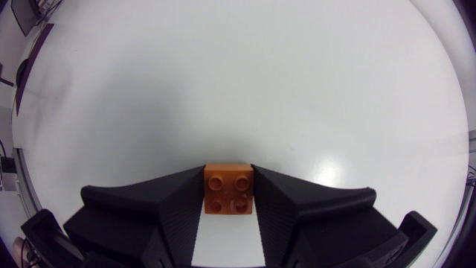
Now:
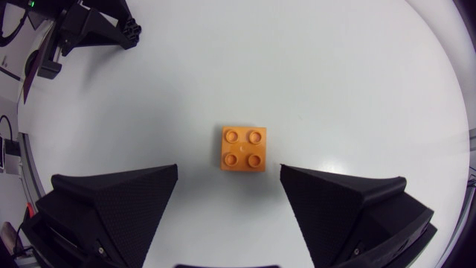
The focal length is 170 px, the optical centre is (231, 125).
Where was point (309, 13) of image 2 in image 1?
[304, 15]
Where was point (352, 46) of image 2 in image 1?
[353, 55]
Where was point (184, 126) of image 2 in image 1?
[164, 159]
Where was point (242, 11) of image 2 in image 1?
[226, 16]
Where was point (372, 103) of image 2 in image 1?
[373, 122]
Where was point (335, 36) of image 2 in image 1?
[334, 43]
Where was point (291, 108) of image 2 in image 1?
[281, 137]
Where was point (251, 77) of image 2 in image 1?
[236, 101]
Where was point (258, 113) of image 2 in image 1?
[243, 144]
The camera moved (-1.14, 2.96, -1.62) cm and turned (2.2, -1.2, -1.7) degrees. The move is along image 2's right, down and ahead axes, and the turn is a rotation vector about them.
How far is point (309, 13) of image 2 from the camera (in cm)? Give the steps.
Same point in image 1: (304, 15)
Lens distortion: too large to triangulate
Depth ≈ 15.9 cm
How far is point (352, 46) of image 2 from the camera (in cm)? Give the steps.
Same point in image 1: (353, 55)
Lens distortion: too large to triangulate
Depth ≈ 14.6 cm
